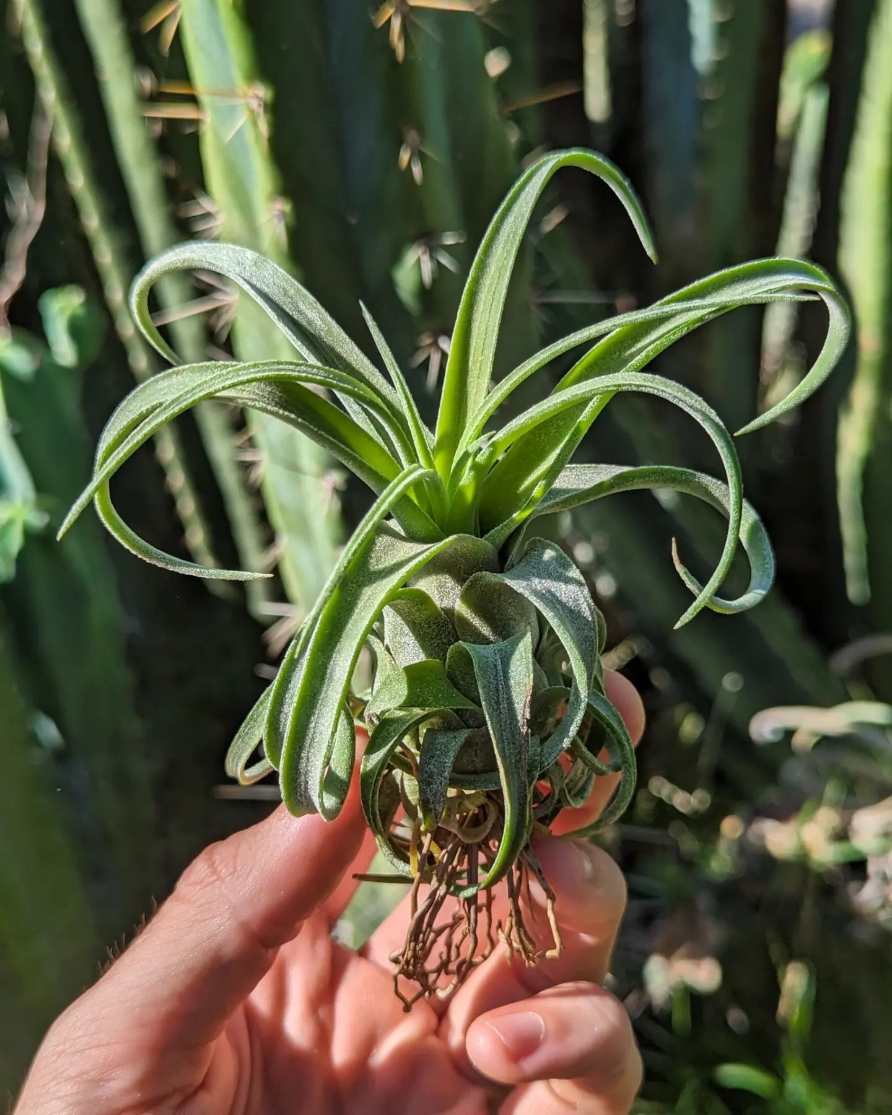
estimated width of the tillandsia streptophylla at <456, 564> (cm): 15
